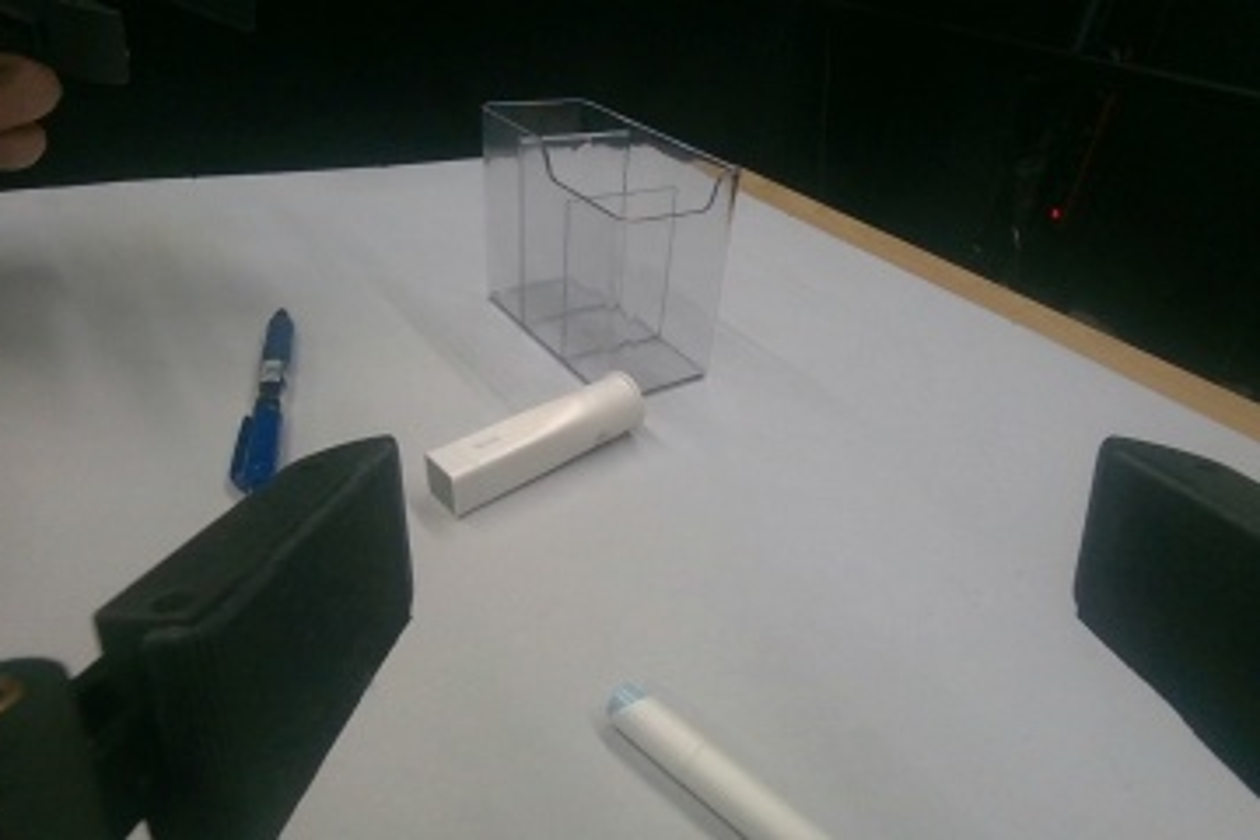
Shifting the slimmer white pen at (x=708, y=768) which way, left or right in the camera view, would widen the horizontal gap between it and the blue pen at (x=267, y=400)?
Right

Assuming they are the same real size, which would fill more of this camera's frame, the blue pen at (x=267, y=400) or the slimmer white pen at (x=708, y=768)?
The slimmer white pen

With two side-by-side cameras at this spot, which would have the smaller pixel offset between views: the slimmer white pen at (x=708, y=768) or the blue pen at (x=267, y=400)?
The blue pen

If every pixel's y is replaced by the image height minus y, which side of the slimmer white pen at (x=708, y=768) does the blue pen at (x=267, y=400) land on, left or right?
Left

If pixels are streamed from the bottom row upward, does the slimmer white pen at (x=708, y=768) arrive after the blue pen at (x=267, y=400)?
No

